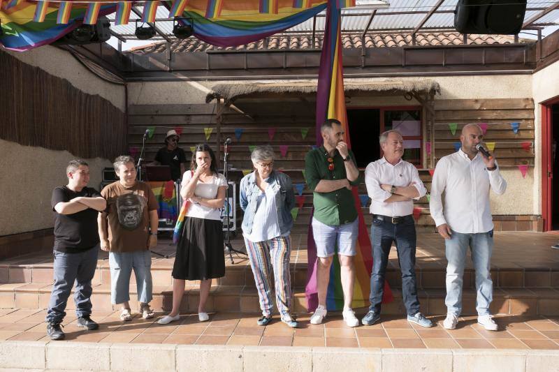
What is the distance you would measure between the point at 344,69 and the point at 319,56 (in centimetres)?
54

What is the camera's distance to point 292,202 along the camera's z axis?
3992 mm

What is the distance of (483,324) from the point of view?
12.7 ft

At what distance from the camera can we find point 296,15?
15.8 feet

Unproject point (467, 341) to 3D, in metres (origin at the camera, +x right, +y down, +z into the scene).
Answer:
(1.53, 1.27, 3.54)

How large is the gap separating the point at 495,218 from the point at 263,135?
462cm

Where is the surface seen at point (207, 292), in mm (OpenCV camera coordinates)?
(-688, 1010, 4133)

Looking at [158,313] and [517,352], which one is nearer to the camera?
[517,352]

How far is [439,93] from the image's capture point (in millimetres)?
7863

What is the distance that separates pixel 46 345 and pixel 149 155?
17.8 feet

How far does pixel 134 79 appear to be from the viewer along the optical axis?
8.57m

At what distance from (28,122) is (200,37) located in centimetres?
270

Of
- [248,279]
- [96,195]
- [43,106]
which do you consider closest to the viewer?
[96,195]

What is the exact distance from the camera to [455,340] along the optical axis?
3574 millimetres

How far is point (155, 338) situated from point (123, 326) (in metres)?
0.50

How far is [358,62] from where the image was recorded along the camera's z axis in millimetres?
8281

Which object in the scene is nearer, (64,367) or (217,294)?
(64,367)

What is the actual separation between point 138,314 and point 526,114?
7473mm

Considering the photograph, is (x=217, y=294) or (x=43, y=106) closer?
(x=217, y=294)

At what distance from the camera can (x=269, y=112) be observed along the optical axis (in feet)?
27.8

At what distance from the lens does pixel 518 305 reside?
4.24 meters

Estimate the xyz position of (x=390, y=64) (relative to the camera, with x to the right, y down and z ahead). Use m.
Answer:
(2.10, -2.31, 8.24)

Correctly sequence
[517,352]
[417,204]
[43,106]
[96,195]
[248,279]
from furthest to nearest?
[417,204] → [43,106] → [248,279] → [96,195] → [517,352]
